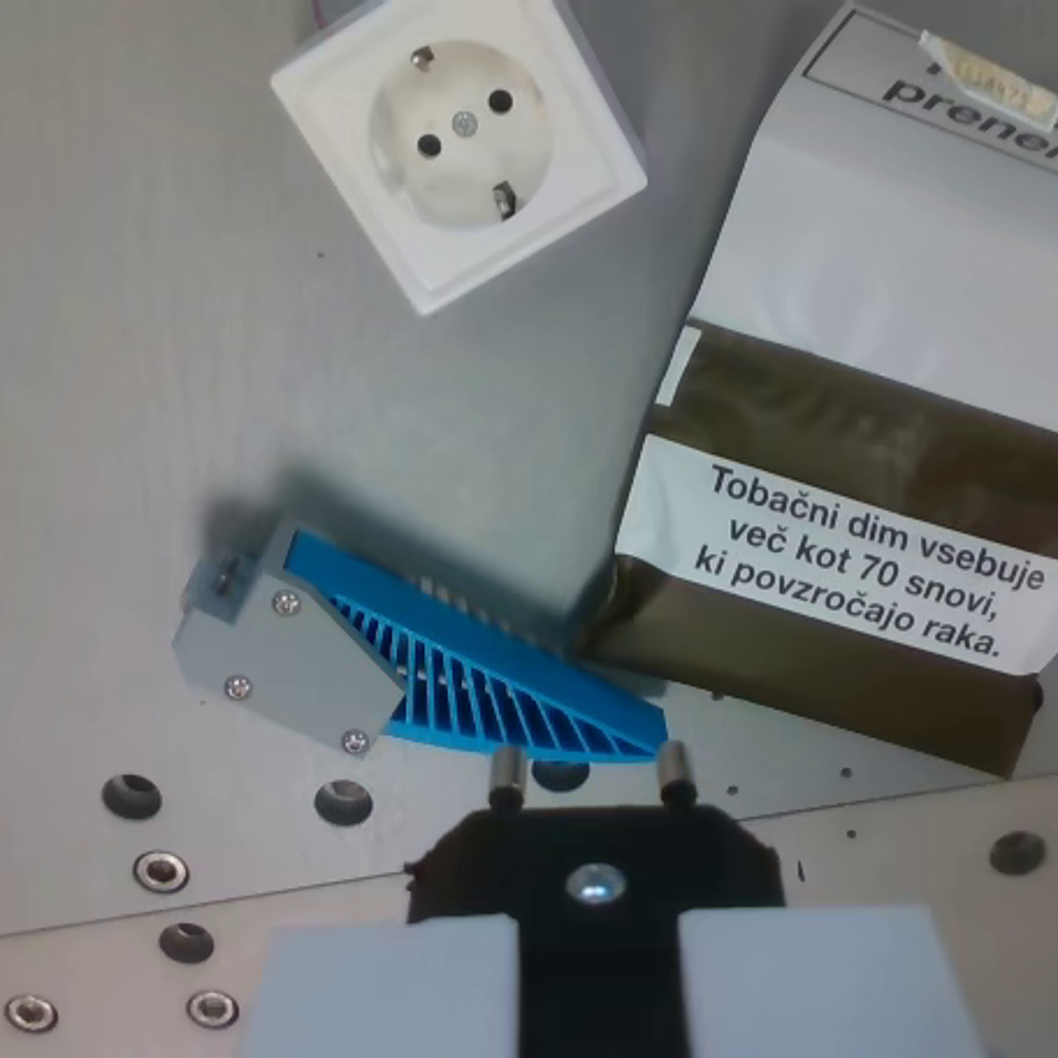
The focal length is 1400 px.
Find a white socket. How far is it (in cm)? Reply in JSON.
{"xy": [462, 126], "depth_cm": 32.0}
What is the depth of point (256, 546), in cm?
40.6
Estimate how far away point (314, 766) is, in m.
0.443
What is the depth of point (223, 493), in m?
0.398
